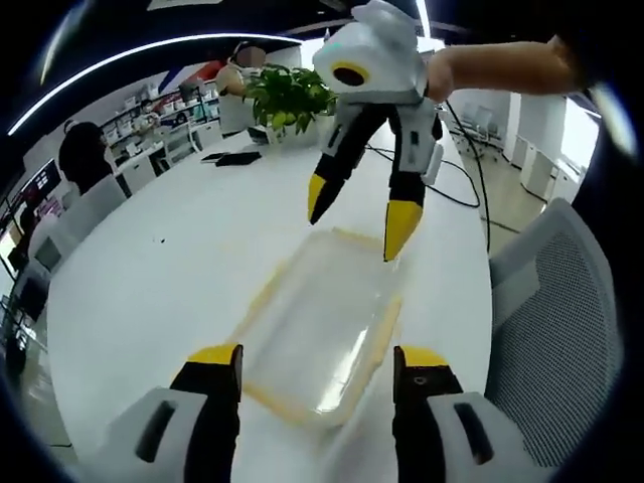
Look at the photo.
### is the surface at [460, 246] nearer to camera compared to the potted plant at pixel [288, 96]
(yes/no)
Yes

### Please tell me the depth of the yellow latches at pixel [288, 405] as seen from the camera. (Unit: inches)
It's 6.4in away.

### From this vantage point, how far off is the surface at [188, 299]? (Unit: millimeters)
I'd estimate 257mm.

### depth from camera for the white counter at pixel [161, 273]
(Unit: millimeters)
Somewhere near 297mm.

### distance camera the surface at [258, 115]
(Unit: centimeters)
62.2cm from the camera.

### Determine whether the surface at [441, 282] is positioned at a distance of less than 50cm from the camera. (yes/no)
Yes

